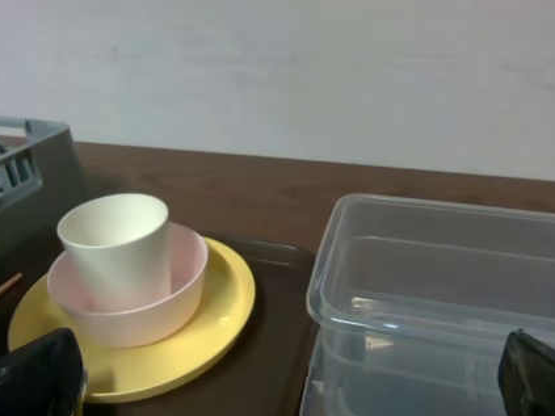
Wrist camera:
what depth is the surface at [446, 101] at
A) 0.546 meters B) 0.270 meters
A
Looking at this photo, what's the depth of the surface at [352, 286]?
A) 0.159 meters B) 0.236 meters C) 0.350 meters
C
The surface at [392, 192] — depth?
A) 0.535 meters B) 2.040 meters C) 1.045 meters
A
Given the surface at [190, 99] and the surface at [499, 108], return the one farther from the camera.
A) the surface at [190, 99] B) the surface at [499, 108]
A
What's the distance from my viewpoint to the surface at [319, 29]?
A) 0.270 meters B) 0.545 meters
B
